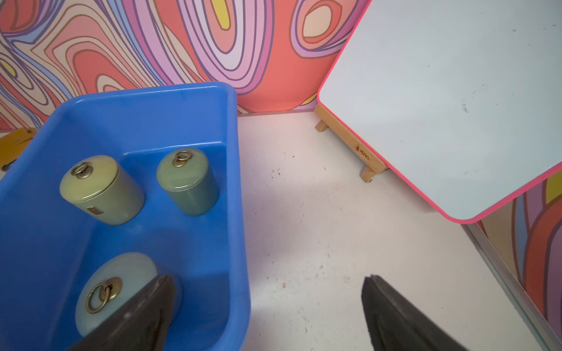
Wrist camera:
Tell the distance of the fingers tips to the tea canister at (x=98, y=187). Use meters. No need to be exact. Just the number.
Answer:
0.32
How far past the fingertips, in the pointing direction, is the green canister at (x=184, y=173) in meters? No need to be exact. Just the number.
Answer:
0.21
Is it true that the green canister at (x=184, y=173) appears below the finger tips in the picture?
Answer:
no
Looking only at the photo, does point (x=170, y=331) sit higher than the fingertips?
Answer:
no
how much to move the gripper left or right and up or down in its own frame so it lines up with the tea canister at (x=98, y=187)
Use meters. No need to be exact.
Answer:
left: 0.26; down: 0.06
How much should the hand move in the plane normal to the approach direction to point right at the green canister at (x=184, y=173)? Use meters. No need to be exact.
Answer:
left: 0.14; down: 0.04
